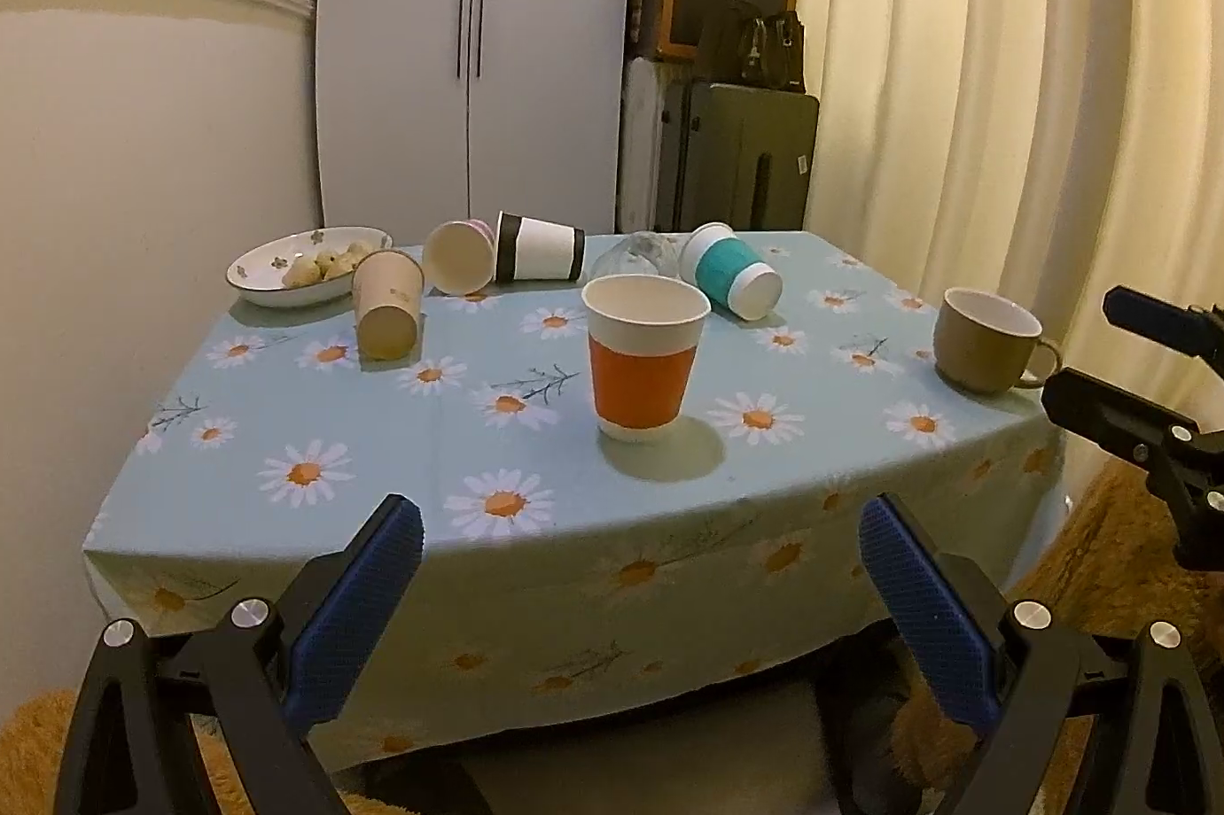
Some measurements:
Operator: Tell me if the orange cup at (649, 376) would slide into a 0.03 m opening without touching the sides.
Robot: no
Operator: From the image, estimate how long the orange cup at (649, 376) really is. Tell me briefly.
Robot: 0.102 m end to end.
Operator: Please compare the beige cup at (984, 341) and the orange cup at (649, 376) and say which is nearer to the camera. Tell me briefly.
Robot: The orange cup is nearer.
